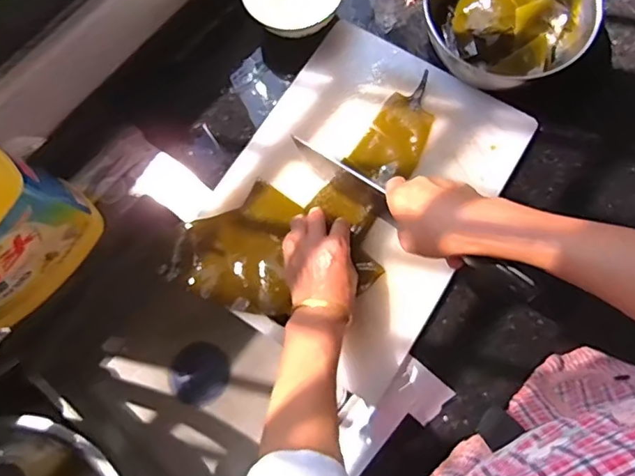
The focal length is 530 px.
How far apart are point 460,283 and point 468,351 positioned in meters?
0.076

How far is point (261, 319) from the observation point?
1.989 feet

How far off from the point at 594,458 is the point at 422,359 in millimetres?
360

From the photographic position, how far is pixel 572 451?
0.860 feet

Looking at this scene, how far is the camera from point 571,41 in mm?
643

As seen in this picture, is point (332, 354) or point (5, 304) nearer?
point (332, 354)

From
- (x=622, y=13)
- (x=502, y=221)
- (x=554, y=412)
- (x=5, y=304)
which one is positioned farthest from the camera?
(x=622, y=13)

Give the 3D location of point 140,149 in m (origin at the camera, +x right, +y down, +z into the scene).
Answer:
(-0.226, -0.116, 0.689)

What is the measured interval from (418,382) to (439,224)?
0.243 metres

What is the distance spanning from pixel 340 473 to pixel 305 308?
0.551 feet

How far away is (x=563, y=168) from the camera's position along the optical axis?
0.633m

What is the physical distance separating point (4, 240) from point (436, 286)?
1.430 feet

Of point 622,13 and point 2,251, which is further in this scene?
point 622,13

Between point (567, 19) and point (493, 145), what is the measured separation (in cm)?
18.9

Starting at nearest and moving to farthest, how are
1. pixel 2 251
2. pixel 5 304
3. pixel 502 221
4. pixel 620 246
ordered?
1. pixel 620 246
2. pixel 502 221
3. pixel 2 251
4. pixel 5 304

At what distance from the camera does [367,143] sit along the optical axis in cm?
63.6

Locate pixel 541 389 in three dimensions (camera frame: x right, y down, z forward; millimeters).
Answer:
(216, 144, 510)

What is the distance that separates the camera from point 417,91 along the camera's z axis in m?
0.639

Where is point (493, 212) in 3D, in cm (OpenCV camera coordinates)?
(14.0, -2.0, 40.9)

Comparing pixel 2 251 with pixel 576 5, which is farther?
pixel 576 5

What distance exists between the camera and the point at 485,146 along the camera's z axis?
2.063ft

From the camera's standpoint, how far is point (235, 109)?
2.243 feet

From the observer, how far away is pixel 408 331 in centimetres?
59.5
